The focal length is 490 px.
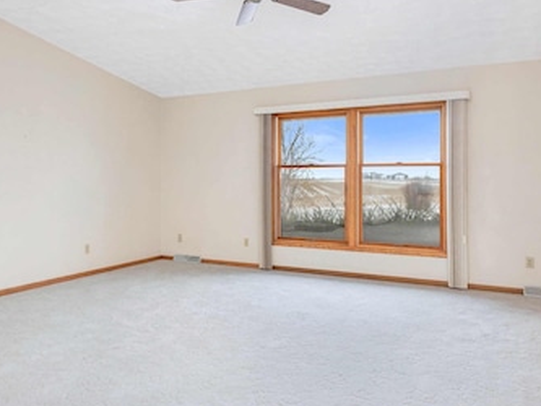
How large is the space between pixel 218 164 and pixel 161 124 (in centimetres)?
116

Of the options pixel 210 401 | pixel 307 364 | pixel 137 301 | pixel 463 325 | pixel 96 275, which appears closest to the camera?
pixel 210 401

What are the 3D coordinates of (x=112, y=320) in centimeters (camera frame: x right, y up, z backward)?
(-136, -100, -420)

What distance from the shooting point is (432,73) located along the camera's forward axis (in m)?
5.41

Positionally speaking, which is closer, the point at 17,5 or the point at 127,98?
the point at 17,5

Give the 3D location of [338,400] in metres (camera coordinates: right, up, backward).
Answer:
(0.37, -1.07, -2.75)

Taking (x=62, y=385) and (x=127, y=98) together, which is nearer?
(x=62, y=385)

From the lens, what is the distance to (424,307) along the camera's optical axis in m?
4.64

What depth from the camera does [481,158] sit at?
17.3 feet

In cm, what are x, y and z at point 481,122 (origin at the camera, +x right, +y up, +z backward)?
(222, 86, -524)

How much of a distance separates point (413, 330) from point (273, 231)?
2830mm

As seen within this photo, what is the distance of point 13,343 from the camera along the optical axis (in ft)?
11.9

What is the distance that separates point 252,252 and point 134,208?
1749 mm

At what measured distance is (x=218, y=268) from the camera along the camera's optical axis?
6508 mm

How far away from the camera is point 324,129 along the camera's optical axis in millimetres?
6369

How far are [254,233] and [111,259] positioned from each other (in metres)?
1.90

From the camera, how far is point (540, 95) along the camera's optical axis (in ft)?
16.4

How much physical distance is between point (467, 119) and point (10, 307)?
497 cm

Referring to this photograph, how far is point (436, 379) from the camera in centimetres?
304

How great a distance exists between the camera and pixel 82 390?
284 centimetres

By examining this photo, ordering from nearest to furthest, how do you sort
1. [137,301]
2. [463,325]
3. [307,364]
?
1. [307,364]
2. [463,325]
3. [137,301]

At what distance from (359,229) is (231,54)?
257cm

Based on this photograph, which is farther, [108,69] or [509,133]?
[108,69]
